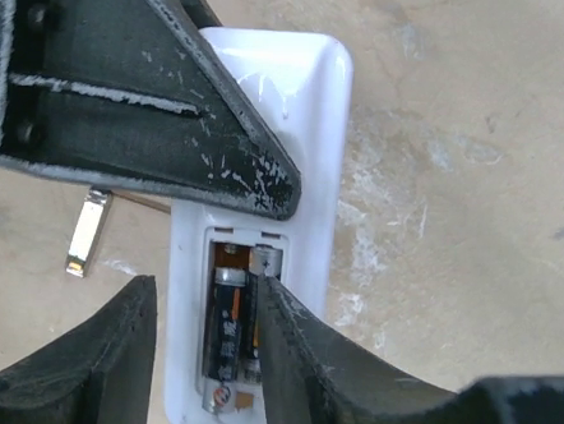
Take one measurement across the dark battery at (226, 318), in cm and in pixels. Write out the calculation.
True size ≈ 4.6 cm
Edge pixels: (218, 412), (231, 268)
Size in the image = sqrt((231 - 218)^2 + (412 - 268)^2) = 145 px
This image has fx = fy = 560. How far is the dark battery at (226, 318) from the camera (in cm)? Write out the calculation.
Distance = focal length * true size / size in the image = 560 * 4.6 / 145 = 17.8 cm
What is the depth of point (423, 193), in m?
0.321
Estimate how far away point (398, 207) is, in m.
0.323
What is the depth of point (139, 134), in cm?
14.7
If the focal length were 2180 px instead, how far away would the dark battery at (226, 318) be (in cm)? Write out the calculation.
Distance = focal length * true size / size in the image = 2180 * 4.6 / 145 = 69.2 cm
